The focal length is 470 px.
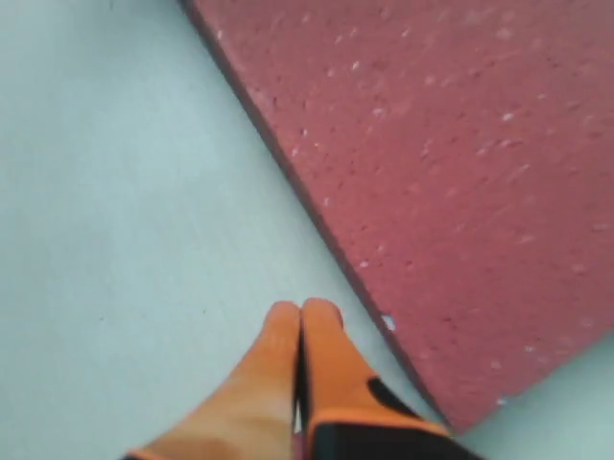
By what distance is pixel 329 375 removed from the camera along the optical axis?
0.08 metres

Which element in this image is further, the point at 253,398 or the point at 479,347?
the point at 479,347

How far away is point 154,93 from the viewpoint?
0.19m

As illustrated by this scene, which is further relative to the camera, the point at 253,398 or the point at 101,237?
the point at 101,237

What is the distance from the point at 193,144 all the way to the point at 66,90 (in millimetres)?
56

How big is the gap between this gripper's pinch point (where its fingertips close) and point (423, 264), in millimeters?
46

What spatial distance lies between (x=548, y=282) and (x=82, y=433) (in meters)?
0.17

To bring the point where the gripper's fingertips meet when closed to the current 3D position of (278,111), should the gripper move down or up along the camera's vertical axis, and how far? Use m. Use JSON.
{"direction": "up", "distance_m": 0.063}

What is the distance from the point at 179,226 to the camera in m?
0.18

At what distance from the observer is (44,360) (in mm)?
181

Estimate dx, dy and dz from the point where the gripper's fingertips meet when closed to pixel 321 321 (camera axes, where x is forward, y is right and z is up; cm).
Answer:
(-1.8, 0.4, 0.8)

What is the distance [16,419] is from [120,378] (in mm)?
41

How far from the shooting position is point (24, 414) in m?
0.18

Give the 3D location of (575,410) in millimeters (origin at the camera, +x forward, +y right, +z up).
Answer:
(187, 106, -79)

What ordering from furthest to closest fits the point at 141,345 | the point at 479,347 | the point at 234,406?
the point at 141,345, the point at 479,347, the point at 234,406

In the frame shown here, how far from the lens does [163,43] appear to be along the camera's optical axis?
0.19 meters

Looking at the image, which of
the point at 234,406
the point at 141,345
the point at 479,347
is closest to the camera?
the point at 234,406

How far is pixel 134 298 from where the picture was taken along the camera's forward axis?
0.18 metres

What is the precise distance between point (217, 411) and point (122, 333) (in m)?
0.13

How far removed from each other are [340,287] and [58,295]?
4.27 inches

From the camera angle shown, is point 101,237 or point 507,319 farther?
point 101,237

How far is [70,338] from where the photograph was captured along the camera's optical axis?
0.18 m

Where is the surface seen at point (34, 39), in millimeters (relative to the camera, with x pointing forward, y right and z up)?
(195, -111, 70)

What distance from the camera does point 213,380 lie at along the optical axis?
0.18 meters

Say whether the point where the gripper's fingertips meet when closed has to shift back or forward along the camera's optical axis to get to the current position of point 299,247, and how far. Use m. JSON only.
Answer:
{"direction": "forward", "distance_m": 0.065}

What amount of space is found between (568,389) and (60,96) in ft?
0.76

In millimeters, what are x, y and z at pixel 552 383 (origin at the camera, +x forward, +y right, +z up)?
(188, 97, -68)
